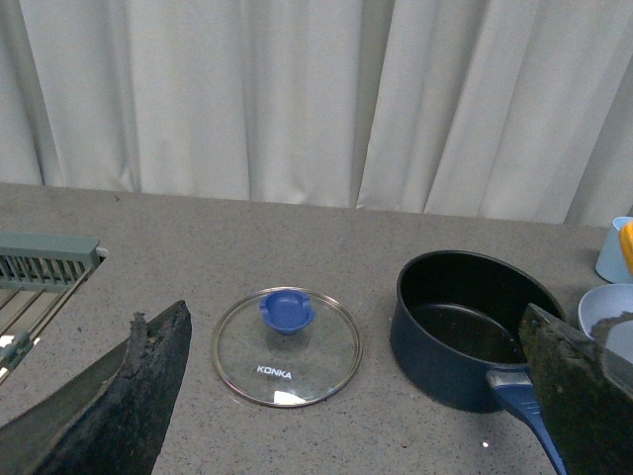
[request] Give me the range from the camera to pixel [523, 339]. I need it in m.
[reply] 0.098
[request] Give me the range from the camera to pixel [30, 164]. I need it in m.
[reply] 0.715
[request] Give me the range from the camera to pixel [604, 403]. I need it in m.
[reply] 0.073
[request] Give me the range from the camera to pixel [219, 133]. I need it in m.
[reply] 0.661
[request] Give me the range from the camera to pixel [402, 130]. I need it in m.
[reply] 0.636
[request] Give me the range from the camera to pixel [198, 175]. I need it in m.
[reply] 0.709
